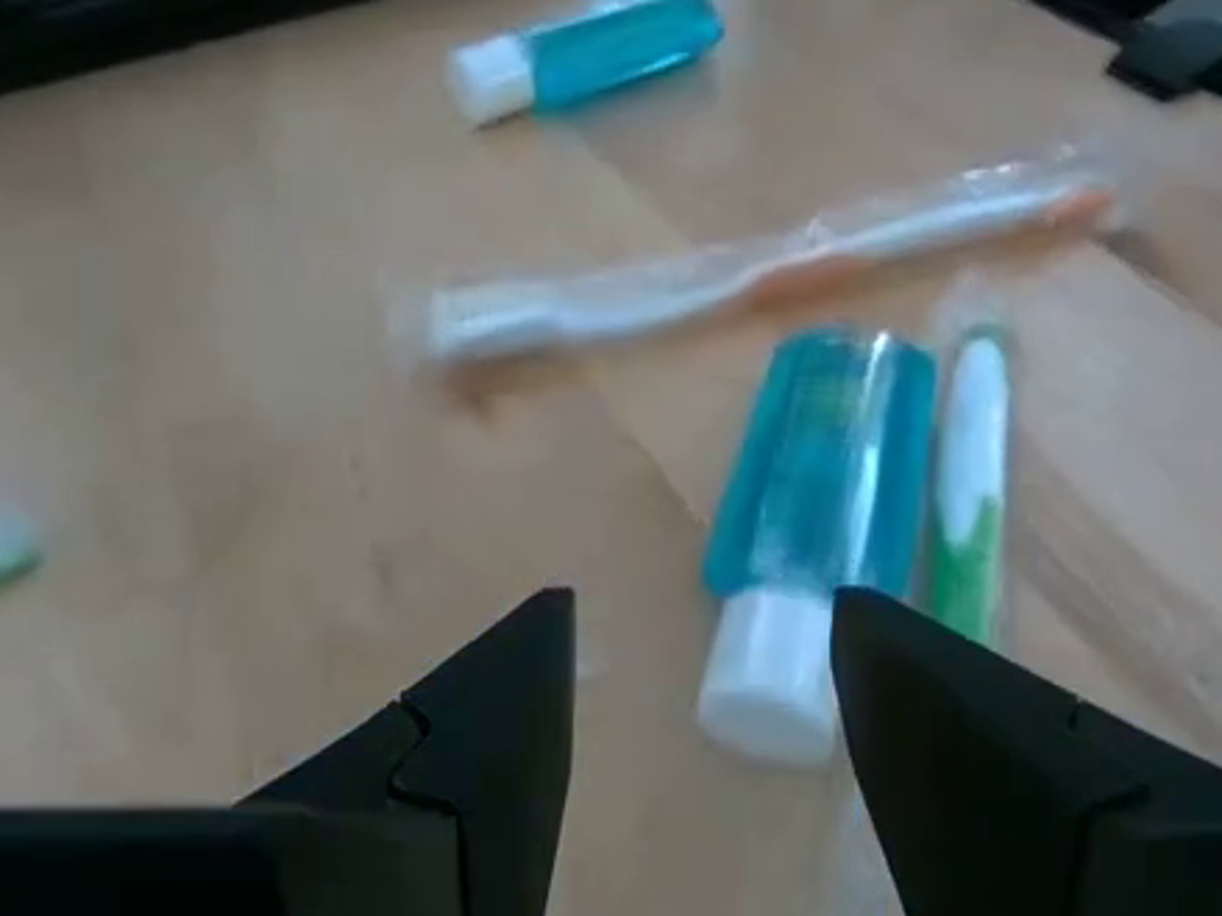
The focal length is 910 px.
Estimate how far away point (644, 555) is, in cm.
17.7
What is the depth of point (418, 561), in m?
0.179
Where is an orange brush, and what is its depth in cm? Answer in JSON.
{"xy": [764, 277], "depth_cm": 22.4}
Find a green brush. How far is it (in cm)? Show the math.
Location: (970, 480)
Endpoints: (937, 482), (1006, 487)
Size in pixels = √((1006 - 937)² + (487 - 482)²) = 69 px
Actual size ≈ 1.3 cm
Depth = focal length × actual size / size in pixels = 910 × 1.3 / 69 = 17.1 cm
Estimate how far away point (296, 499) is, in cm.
19.1
